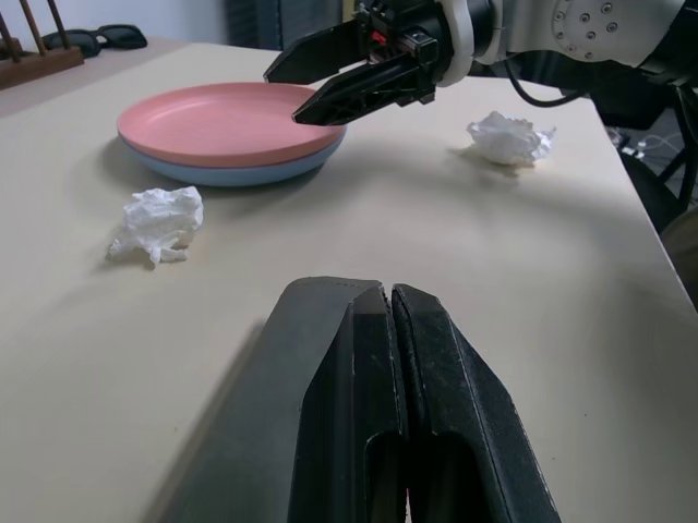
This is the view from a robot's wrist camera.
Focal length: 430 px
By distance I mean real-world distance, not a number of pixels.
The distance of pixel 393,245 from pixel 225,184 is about 13.1 cm.
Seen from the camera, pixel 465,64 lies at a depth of 25.9 cm.
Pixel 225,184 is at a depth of 31.2 cm.
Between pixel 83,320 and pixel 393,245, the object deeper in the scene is pixel 393,245.
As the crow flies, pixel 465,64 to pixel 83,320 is 25.8 cm.
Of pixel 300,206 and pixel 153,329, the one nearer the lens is pixel 153,329.
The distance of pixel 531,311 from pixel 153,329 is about 20.2 cm.
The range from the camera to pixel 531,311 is 24.0 cm.
